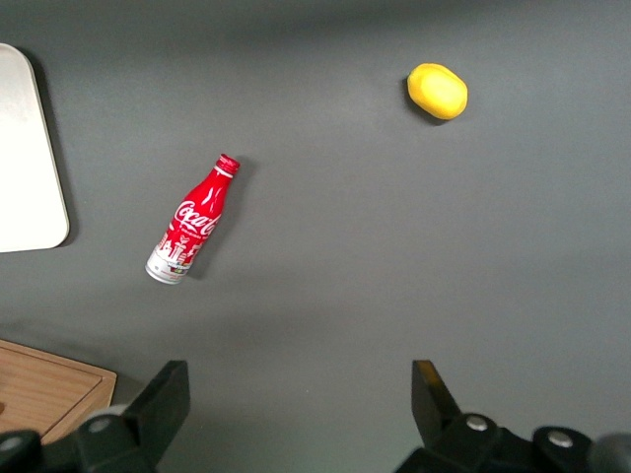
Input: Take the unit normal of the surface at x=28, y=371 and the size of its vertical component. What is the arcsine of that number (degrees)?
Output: About 19 deg
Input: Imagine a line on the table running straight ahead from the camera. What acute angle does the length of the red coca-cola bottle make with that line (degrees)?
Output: About 37 deg
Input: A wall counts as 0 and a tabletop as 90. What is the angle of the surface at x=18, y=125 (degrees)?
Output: About 89 deg
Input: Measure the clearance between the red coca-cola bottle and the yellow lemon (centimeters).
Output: About 23.7 cm
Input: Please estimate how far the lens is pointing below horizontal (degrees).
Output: About 78 deg
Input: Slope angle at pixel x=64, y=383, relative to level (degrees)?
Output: About 88 deg
